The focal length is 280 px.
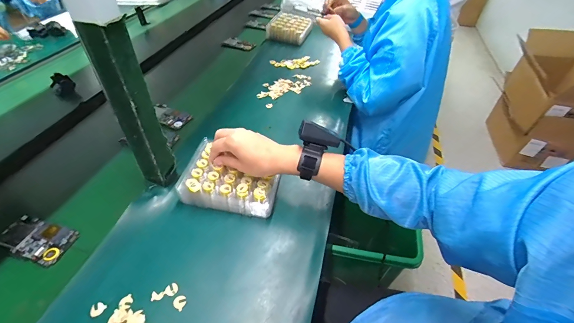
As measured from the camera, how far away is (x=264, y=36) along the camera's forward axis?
112.2 cm

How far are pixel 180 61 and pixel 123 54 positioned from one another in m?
1.287

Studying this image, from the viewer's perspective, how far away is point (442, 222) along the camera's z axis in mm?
371

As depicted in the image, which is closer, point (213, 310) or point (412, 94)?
point (213, 310)

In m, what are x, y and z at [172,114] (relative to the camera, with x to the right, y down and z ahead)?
(-0.300, -0.122, 0.742)

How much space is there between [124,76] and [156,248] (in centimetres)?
27.0

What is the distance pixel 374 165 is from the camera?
1.490 ft

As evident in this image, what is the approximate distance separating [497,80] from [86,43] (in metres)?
2.575

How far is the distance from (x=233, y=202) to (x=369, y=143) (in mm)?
561

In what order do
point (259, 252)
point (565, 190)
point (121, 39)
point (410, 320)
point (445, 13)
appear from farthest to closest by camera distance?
point (445, 13)
point (410, 320)
point (259, 252)
point (121, 39)
point (565, 190)

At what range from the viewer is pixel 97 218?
511 millimetres

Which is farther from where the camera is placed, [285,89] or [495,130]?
[495,130]

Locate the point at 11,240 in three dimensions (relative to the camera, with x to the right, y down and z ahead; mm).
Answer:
(-461, 132, 474)

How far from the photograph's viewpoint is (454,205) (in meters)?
0.357

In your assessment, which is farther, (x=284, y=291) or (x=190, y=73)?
(x=190, y=73)

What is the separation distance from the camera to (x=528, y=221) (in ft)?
0.960

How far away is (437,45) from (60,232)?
0.897 metres

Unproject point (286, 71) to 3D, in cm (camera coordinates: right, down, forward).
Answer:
(-0.2, -30.0, 94.1)

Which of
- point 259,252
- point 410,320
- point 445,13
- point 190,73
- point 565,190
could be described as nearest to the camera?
point 565,190

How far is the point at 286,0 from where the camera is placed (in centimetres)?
123.6

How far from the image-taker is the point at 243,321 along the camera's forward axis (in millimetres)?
402

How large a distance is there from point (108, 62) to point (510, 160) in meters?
2.170

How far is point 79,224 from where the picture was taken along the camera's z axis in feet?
1.676
